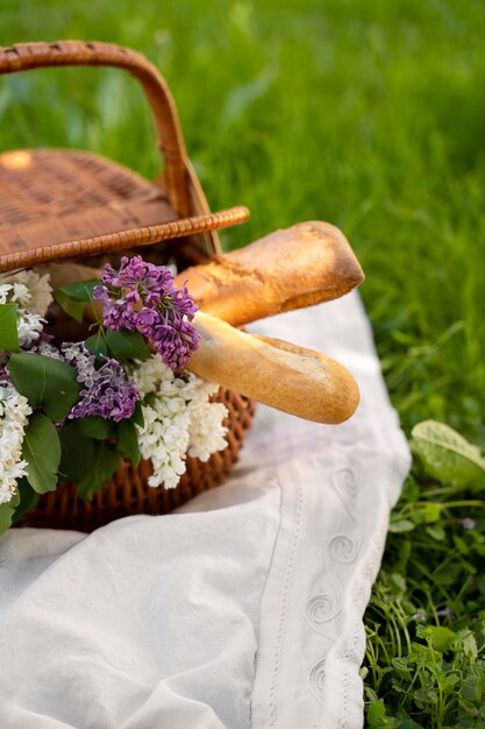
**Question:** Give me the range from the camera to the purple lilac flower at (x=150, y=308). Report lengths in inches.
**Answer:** 43.9 in

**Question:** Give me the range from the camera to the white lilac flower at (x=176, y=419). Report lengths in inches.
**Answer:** 46.4 in

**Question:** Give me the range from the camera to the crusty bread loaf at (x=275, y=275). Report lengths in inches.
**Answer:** 49.8 in

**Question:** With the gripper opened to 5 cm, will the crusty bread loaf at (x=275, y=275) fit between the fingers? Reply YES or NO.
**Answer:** NO

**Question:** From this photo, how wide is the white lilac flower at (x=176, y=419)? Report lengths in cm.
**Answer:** 8.0 cm

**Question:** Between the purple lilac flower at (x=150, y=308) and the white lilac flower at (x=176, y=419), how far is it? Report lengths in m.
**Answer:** 0.116 m

